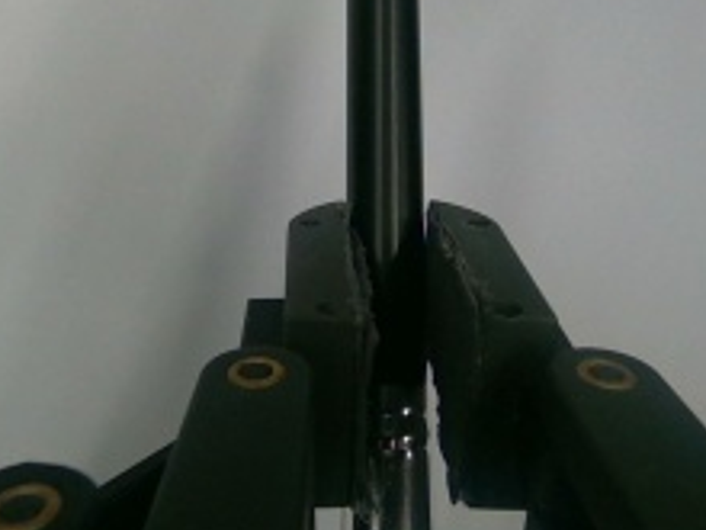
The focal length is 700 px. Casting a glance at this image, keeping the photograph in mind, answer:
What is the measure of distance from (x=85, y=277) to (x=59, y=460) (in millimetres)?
45

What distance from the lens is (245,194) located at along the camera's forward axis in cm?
18.3

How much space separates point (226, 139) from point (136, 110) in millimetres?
26

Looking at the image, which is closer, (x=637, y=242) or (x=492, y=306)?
(x=492, y=306)

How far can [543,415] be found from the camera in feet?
0.24

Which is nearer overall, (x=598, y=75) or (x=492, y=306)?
(x=492, y=306)

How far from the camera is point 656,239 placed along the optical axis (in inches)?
7.28

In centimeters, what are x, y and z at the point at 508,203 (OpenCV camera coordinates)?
(4.1, -1.6, 18.5)

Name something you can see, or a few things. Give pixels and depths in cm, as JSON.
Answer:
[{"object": "black rod", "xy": [383, 88], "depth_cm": 10.5}]

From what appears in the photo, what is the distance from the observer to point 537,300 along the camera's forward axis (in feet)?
0.27

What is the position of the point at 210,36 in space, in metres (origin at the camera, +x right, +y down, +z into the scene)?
(-0.040, -0.064, 0.190)

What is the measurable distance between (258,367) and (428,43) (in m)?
0.14

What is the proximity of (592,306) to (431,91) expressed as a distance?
71 mm

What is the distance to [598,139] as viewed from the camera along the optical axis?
0.619 ft

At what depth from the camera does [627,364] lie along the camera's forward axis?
7.5 cm

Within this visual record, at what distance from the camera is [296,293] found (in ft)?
0.28

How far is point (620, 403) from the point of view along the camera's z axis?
0.07 m

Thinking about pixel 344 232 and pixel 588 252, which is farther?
pixel 588 252
